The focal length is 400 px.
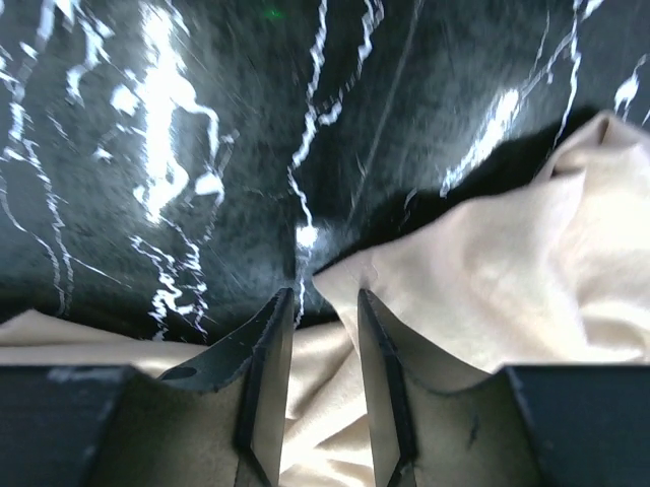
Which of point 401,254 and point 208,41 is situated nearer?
point 208,41

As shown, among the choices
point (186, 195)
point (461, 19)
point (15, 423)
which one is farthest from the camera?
point (186, 195)

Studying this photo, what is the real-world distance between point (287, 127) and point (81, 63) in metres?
0.060

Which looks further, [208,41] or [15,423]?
[208,41]

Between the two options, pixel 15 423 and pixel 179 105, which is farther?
pixel 179 105

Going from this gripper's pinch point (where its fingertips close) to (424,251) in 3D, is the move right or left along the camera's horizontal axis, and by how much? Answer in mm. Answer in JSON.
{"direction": "right", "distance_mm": 35}

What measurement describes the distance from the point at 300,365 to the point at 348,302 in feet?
0.126

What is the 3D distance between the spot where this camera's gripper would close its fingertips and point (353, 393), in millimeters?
44

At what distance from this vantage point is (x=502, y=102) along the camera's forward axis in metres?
0.119

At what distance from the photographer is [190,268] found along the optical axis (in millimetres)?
152

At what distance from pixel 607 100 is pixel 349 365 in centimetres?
12.9

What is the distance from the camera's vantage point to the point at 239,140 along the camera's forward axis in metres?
0.124

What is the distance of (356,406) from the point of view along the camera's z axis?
165 mm

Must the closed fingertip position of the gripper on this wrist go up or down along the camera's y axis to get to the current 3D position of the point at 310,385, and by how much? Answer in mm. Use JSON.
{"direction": "down", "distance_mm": 40}

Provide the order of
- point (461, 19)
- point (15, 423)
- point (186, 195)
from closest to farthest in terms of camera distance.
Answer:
point (15, 423)
point (461, 19)
point (186, 195)

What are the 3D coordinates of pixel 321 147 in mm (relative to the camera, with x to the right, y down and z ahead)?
(-2, -32, 126)

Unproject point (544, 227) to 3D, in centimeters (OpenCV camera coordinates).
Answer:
(7.0, -0.7, 12.9)

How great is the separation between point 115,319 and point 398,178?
13.0 cm

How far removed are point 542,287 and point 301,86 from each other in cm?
10.4

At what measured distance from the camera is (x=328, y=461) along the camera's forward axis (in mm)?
209

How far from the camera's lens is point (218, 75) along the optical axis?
0.113m

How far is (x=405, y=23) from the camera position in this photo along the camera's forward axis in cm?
10.7

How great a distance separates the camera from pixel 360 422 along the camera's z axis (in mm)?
181

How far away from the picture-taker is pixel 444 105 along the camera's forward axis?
120 millimetres

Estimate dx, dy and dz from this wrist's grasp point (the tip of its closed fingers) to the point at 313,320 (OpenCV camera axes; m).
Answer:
(-0.005, 0.011, 0.020)

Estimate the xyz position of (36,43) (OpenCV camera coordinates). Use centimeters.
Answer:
(-8.0, -5.6, 10.8)

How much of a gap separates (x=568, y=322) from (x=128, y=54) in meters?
0.167
